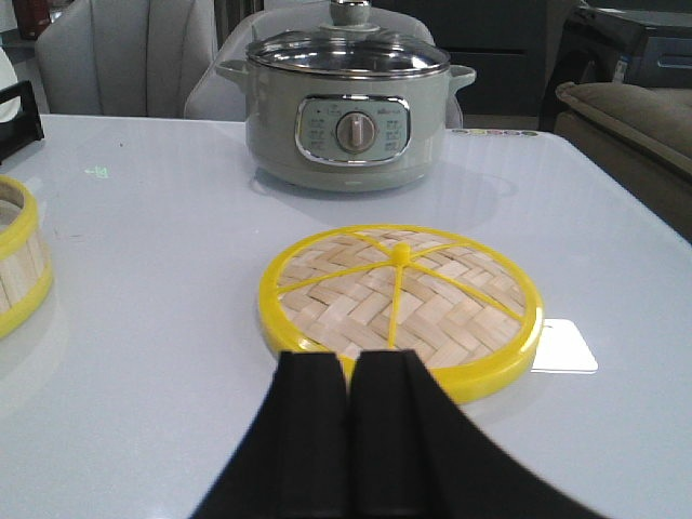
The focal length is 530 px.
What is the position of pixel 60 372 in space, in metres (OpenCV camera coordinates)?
(-0.186, 0.083, 0.354)

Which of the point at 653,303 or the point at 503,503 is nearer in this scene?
the point at 503,503

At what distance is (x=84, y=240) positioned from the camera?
1.667ft

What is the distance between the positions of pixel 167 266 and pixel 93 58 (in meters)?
1.23

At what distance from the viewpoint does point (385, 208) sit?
0.60m

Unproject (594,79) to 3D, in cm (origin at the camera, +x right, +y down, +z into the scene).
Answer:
(86.7, -57.7, 185.1)

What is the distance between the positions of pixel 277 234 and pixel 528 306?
0.25 m

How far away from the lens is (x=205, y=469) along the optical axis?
293mm

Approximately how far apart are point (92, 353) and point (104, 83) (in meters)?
1.32

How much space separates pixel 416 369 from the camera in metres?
0.11

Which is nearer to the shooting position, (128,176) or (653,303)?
(653,303)

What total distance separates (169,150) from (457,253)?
46.0cm

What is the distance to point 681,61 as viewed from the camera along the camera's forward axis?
5.399 ft

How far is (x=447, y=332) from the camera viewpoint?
0.36 metres

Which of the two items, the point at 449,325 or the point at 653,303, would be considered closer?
the point at 449,325

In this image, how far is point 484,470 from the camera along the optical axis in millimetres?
73

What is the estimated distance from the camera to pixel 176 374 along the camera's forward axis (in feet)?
1.17

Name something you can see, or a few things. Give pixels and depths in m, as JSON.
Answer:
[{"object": "flat woven lid", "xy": [433, 304], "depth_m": 0.378}]
